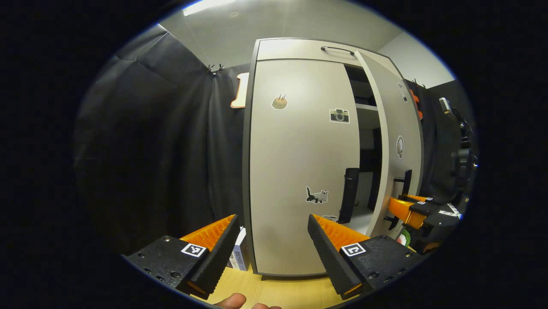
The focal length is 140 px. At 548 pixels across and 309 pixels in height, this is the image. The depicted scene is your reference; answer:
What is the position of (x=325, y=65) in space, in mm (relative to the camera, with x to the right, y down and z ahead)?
(135, -273, 264)

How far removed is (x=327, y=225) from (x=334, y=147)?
19.8 cm

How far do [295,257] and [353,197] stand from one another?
257mm

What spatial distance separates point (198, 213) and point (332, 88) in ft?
2.757

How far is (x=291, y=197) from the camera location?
0.280 metres

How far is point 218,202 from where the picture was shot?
0.743 meters

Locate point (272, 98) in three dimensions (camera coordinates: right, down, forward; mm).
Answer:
(-4, -150, 283)

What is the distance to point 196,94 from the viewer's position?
0.593 meters

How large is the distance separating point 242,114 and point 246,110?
1.529ft

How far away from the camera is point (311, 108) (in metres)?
0.273

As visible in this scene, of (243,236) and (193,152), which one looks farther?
(193,152)

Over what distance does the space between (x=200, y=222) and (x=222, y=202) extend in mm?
198

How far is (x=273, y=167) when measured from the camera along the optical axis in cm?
28.3

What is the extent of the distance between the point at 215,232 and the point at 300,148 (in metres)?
0.230

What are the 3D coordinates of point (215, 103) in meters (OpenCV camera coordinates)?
(-0.364, -0.376, 0.744)

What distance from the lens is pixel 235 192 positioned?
0.726 metres

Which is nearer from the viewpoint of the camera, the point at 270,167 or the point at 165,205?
the point at 270,167

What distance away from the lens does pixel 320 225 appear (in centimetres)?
11.3

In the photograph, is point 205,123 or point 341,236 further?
point 205,123

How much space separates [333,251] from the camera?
66mm

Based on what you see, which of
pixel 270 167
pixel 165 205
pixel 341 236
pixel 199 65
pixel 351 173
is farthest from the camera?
pixel 199 65

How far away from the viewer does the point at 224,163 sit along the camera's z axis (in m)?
0.733

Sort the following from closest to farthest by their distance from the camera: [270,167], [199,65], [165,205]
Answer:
1. [270,167]
2. [165,205]
3. [199,65]
